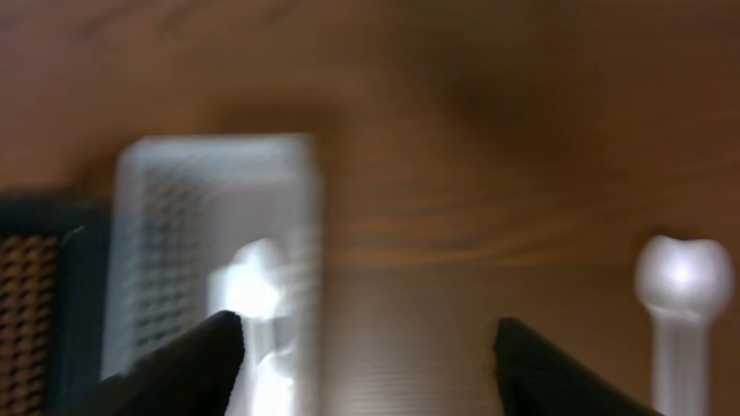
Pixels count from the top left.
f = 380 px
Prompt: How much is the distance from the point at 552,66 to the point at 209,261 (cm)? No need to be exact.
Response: 35 cm.

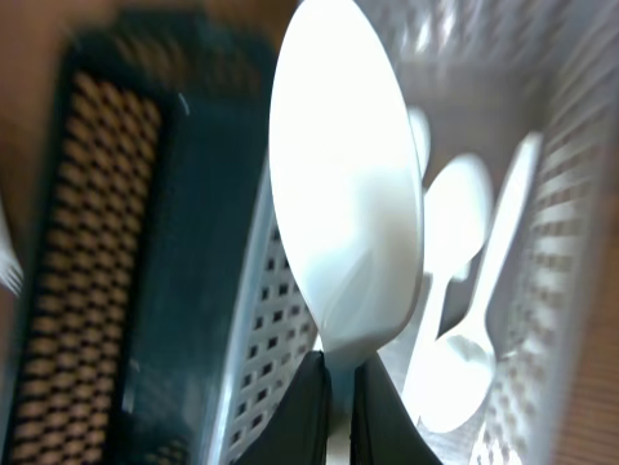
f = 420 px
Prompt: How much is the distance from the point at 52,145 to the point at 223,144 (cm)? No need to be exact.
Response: 9 cm.

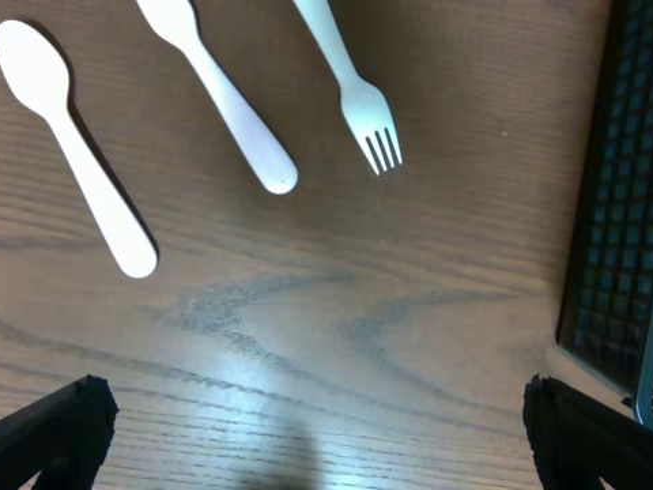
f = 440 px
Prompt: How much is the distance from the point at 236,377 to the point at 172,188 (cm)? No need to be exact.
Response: 12 cm.

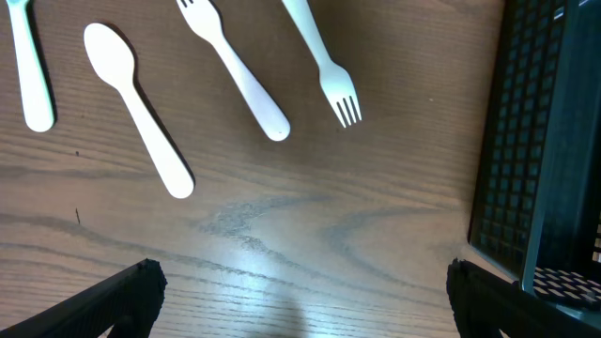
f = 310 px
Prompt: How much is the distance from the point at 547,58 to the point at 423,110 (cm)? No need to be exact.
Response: 9 cm.

